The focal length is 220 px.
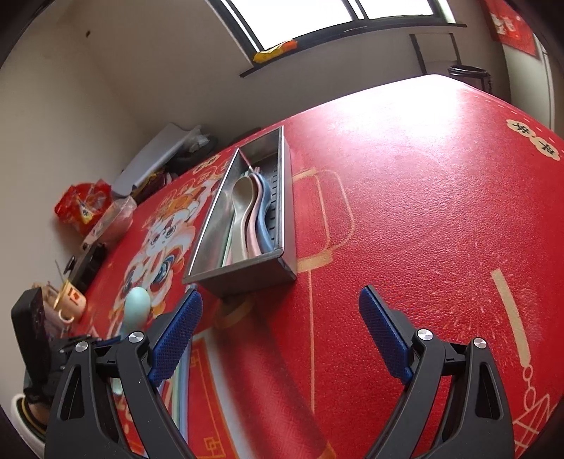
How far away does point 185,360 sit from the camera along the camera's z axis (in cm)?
15.9

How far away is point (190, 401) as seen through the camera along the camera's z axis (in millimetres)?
130

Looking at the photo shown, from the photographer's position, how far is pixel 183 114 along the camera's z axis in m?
1.122

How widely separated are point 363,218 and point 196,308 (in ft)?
0.489

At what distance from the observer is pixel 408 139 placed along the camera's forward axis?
0.223m

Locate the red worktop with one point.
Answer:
(423, 218)

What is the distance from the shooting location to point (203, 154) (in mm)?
1057

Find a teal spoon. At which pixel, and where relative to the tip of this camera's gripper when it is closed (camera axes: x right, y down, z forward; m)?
(135, 305), offset (-0.171, 0.048, 0.080)

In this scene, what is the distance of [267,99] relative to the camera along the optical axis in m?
1.066

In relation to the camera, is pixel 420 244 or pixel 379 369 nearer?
pixel 379 369

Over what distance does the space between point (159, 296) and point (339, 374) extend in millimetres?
242

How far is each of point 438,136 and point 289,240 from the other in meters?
0.233

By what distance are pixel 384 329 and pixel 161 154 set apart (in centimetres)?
128.6

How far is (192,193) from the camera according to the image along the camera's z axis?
1.487 feet

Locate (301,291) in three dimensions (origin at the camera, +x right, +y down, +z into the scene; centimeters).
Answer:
(1.8, 4.4, 16.2)

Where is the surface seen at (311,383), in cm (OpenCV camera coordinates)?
(2.1, 9.1, 11.0)

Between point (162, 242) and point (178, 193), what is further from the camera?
point (178, 193)

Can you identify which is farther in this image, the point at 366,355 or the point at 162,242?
the point at 162,242

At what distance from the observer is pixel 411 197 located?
167 mm
